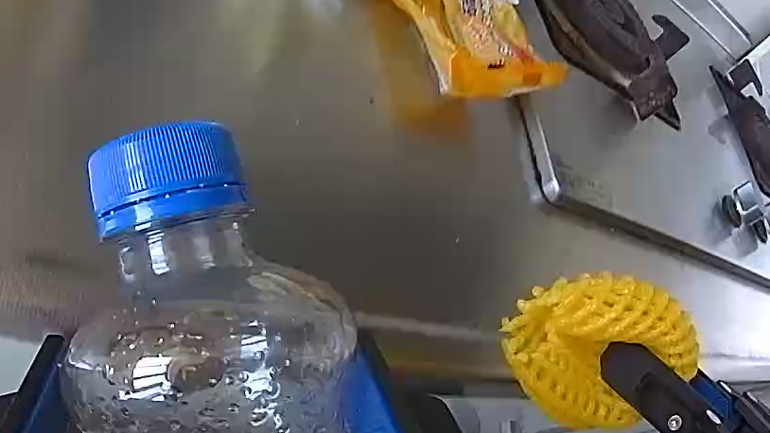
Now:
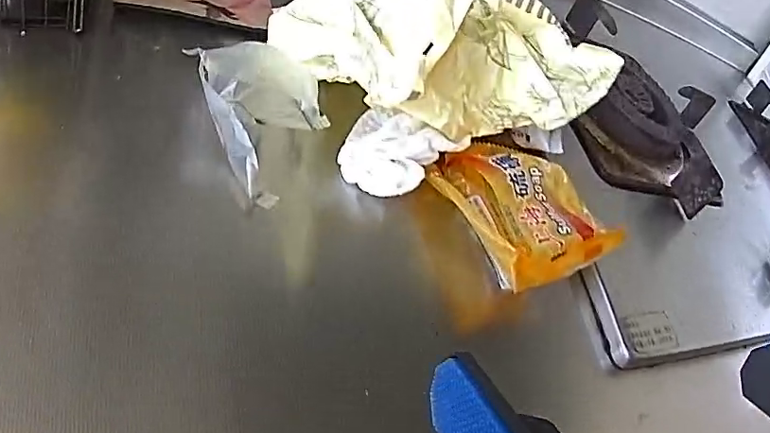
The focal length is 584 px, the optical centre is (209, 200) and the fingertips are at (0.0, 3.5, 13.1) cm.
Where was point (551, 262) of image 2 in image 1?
[488, 71]
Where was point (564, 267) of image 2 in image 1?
[501, 83]
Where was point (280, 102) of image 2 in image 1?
out of view
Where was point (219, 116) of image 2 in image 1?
out of view
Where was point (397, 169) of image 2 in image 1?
out of view
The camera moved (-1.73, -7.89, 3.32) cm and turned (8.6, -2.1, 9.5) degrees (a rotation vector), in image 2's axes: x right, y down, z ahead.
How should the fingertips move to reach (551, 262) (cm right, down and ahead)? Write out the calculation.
Match in image 1: (488, 71)
Lens distortion: too large to triangulate
Estimated depth ~ 24.3 cm
Right of the camera ~ 16.3 cm
Down from the camera ~ 3.0 cm
Offset = (right, down, depth) - fingertips = (16.3, 3.0, 24.3) - (0.0, 3.5, 13.1) = (16.3, -0.5, 11.2) cm
Between the fingers? no
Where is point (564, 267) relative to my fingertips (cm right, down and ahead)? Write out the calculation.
Match in image 1: (501, 83)
Lens distortion: too large to triangulate
Estimated depth ~ 24.8 cm
Right of the camera ~ 17.5 cm
Down from the camera ~ 3.3 cm
Offset = (right, down, depth) - fingertips = (17.5, 3.3, 24.8) - (0.0, 3.5, 13.1) = (17.5, -0.2, 11.7) cm
Between the fingers? no
